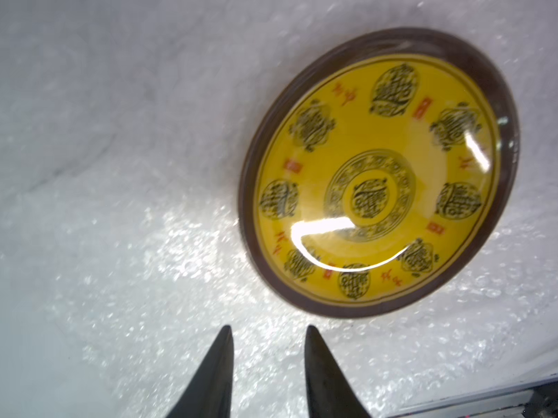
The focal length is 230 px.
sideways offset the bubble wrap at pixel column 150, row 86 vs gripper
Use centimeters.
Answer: Left: 5.9 cm
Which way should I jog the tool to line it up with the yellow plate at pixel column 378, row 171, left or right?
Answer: Right
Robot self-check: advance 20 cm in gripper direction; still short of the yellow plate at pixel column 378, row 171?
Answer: No
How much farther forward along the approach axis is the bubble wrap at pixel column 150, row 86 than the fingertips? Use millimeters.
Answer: About 61 mm
